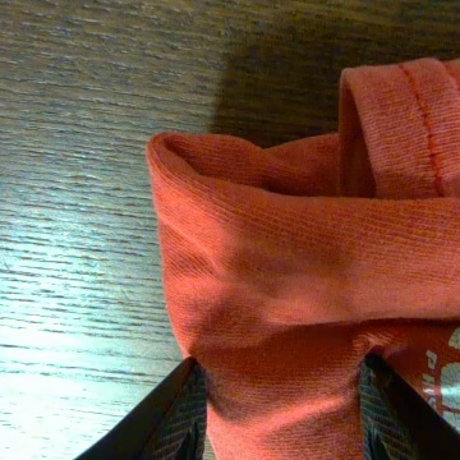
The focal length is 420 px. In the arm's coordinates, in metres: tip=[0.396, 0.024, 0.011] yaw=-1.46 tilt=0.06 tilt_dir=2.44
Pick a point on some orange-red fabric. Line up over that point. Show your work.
Orange-red fabric: pixel (456, 237)
Where the gripper would land: (282, 377)
Error right in the image ≈ 0.030 m
Error up in the image ≈ 0.042 m
Image right, in the arm's axes = (cos(yaw), sin(yaw)) = (cos(-1.46), sin(-1.46)) = (0.111, -0.994)
Image up, in the arm's axes = (-sin(yaw), cos(yaw)) = (0.994, 0.111)
Move = error right × image right + error up × image up = 0.030 × (0.111, -0.994) + 0.042 × (0.994, 0.111) = (0.045, -0.025) m
Goal = tip + move = (0.396, 0.024) + (0.045, -0.025) = (0.441, -0.001) m
Length of the move = √(0.045² + (-0.025)²) = 0.051 m
Lined up before moving (within 0.02 m)? 0.051 ≥ 0.02, so no
